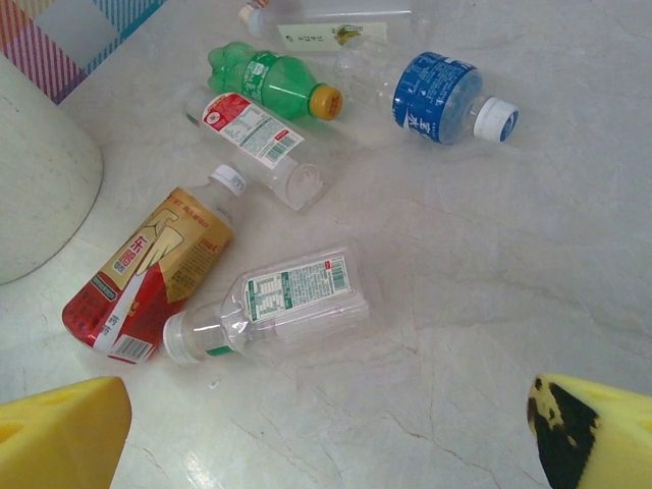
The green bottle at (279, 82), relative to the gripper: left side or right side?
Left, no doubt.
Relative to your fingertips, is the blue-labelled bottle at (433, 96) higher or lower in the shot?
In the shot, the blue-labelled bottle at (433, 96) appears higher than the fingertips.
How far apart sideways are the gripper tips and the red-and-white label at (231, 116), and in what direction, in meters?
For the red-and-white label at (231, 116): 0.084 m to the left.
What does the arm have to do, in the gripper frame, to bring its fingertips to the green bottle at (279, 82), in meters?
The fingertips will meet the green bottle at (279, 82) after a gripper-frame move of 0.042 m to the left, 0.045 m up and 0.335 m forward.
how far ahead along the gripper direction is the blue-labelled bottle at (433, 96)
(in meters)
That'd be 0.254 m.
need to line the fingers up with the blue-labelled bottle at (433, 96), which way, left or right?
I'm going with right.
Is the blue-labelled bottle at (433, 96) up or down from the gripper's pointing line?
For pointing at the blue-labelled bottle at (433, 96), the required vertical shift in gripper coordinates is up.
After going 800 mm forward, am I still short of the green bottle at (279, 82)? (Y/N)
N
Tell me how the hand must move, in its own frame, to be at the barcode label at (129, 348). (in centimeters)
The TCP reaches the barcode label at (129, 348) after a tool-frame translation of 15.2 cm to the left, 13.8 cm down and 17.6 cm forward.
